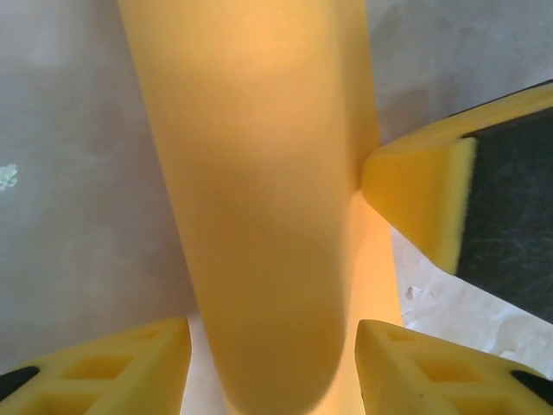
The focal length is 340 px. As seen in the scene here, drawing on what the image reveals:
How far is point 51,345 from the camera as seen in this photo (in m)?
0.085

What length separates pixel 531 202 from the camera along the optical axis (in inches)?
2.68

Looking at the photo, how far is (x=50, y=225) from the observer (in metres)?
0.080

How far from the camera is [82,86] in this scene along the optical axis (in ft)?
0.254

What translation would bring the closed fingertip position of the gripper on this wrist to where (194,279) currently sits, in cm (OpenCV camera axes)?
(-2.3, -1.4, 0.4)

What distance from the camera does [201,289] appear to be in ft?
0.320

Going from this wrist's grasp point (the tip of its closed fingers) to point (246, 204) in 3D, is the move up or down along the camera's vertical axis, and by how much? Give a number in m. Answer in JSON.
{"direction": "up", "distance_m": 0.036}

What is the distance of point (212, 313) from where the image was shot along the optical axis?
9.9 cm

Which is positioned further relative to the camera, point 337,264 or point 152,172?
point 337,264

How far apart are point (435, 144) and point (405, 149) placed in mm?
14

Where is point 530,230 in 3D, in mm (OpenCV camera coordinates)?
(54, 4, 70)

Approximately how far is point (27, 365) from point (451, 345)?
0.086 metres

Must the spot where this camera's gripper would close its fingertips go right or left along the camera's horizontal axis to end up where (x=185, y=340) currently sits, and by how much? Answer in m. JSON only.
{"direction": "left", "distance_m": 0.023}

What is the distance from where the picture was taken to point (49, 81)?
7.4 centimetres

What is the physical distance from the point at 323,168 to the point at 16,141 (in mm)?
76

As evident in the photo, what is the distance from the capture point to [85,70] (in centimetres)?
7.7

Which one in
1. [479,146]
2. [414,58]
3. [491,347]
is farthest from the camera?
[491,347]

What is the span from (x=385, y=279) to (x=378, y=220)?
0.025 metres

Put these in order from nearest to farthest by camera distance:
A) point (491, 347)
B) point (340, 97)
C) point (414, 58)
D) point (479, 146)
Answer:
1. point (479, 146)
2. point (340, 97)
3. point (414, 58)
4. point (491, 347)

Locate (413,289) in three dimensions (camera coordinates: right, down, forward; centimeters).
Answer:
(6.2, 3.4, 14.7)

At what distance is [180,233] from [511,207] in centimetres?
8.0

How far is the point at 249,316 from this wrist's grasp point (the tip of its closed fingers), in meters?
0.010

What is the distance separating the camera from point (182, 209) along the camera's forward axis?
0.298 ft

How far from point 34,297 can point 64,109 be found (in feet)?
0.149

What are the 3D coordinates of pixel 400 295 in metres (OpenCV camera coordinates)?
(0.055, 0.036, 0.144)

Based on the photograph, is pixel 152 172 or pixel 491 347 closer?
pixel 152 172
